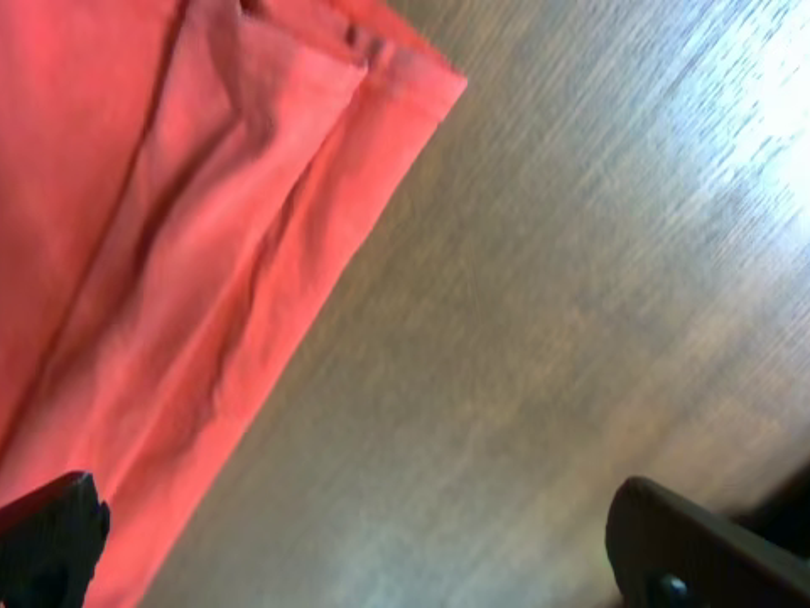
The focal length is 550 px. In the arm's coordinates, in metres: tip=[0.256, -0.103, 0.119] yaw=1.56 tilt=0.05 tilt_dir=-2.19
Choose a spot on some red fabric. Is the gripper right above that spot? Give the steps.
Red fabric: pixel (113, 166)
Going straight down, the gripper lands at: (371, 263)
Offset right in the image ≈ -0.094 m
Offset up in the image ≈ 0.037 m
Image right, in the arm's axes = (cos(yaw), sin(yaw)) = (cos(1.56), sin(1.56)) = (0.011, 1.000)
Image up, in the arm's axes = (-sin(yaw), cos(yaw)) = (-1.000, 0.011)
Move = offset right × image right + offset up × image up = -0.094 × (0.011, 1.000) + 0.037 × (-1.000, 0.011) = (-0.038, -0.094) m
Target = tip + move = (0.256, -0.103) + (-0.038, -0.094) = (0.218, -0.197) m
Length of the move = √((-0.038)² + (-0.094)²) = 0.101 m
Lined up (within 0.02 m)? 0.101 ≥ 0.02, so no
